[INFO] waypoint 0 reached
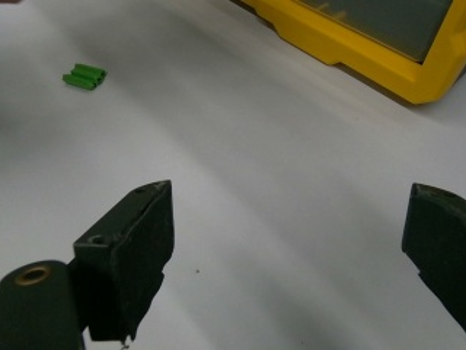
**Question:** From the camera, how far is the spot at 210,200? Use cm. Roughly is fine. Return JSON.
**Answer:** {"estimate_cm": 18}

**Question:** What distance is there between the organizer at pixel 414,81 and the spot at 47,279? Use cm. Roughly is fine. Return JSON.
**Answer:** {"estimate_cm": 20}

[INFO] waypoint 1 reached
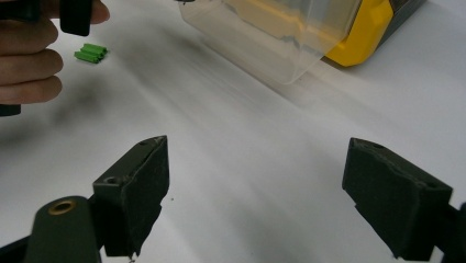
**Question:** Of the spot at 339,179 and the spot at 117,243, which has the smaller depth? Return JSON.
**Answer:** {"estimate": "spot at 117,243"}

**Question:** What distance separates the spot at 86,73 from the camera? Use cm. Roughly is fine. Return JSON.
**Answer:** {"estimate_cm": 22}

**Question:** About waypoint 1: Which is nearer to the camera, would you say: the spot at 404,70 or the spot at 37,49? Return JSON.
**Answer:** {"estimate": "spot at 37,49"}

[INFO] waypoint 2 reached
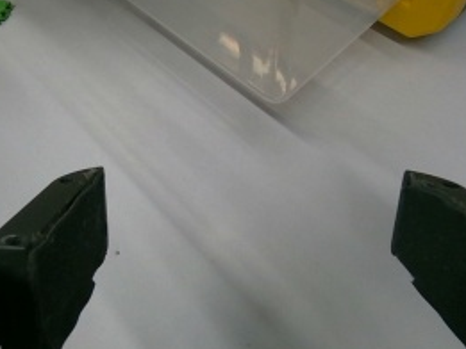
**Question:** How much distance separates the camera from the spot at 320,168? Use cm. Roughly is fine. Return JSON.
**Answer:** {"estimate_cm": 16}

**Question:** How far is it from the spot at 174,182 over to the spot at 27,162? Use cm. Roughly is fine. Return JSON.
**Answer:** {"estimate_cm": 7}

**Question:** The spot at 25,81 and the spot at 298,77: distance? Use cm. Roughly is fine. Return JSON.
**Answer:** {"estimate_cm": 14}

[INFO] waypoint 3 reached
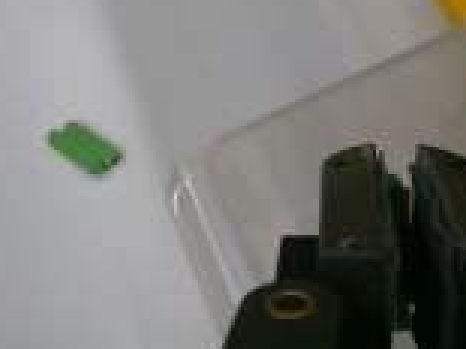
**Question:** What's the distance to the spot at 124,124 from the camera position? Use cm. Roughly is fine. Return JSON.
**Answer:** {"estimate_cm": 26}

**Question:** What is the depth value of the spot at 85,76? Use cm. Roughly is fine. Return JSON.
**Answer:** {"estimate_cm": 27}

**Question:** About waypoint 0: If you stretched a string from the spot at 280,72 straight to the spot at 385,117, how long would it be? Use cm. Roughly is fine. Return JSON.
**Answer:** {"estimate_cm": 8}

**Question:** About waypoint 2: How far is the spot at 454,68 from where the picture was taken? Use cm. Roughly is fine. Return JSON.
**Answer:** {"estimate_cm": 18}

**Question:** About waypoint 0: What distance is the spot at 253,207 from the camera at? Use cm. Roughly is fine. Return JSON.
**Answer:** {"estimate_cm": 17}

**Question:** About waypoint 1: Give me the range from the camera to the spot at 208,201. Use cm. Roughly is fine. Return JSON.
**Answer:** {"estimate_cm": 15}

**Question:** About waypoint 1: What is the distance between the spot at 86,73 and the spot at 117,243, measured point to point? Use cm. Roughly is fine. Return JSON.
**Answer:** {"estimate_cm": 20}

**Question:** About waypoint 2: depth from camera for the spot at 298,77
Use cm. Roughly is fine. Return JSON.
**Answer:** {"estimate_cm": 18}

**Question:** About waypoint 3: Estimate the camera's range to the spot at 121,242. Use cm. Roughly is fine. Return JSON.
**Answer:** {"estimate_cm": 25}

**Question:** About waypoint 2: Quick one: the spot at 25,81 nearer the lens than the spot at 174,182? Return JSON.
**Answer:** {"estimate": false}

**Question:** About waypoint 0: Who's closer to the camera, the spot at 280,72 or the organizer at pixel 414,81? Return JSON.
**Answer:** {"estimate": "organizer at pixel 414,81"}

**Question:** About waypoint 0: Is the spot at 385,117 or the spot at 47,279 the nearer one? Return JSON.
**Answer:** {"estimate": "spot at 47,279"}

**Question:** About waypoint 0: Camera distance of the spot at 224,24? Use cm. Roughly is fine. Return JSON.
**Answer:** {"estimate_cm": 26}

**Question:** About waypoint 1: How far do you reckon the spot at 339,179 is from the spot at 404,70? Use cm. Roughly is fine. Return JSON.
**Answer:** {"estimate_cm": 12}

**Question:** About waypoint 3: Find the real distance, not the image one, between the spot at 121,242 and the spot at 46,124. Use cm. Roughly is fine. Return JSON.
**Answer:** {"estimate_cm": 6}

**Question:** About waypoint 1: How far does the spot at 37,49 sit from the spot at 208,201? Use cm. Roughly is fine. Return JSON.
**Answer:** {"estimate_cm": 14}

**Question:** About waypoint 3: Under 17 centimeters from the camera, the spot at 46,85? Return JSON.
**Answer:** {"estimate": false}

